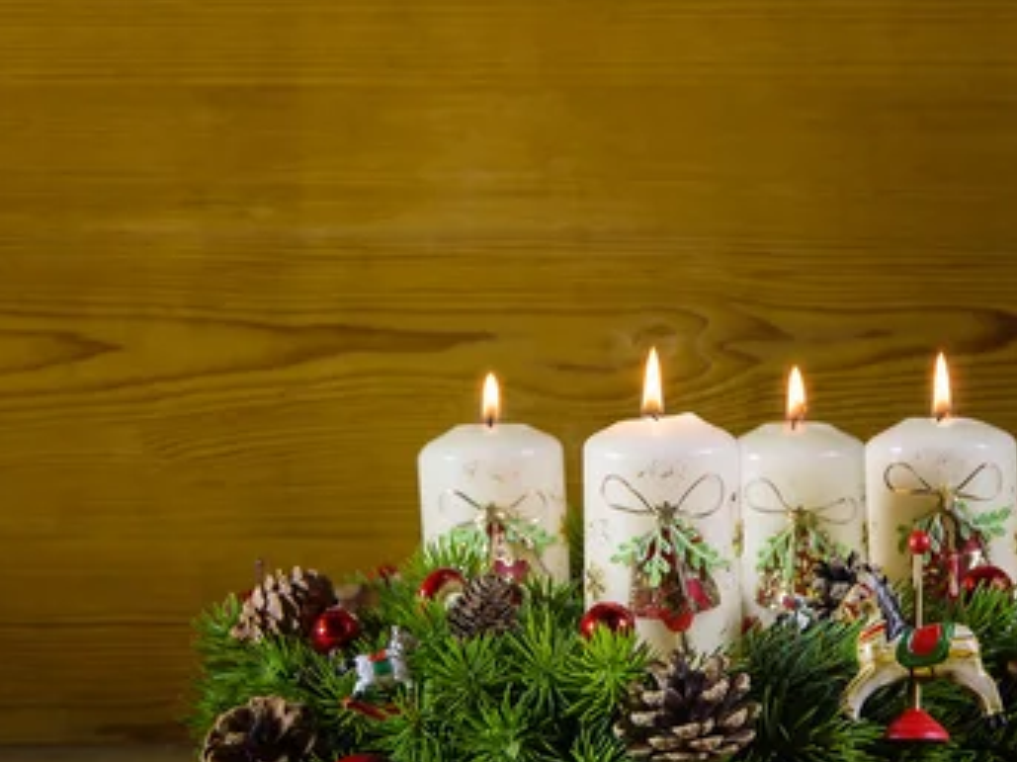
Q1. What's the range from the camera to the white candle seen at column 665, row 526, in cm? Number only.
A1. 148.4

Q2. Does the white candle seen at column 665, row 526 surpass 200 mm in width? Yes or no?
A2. no

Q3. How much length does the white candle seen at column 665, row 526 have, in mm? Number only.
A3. 126

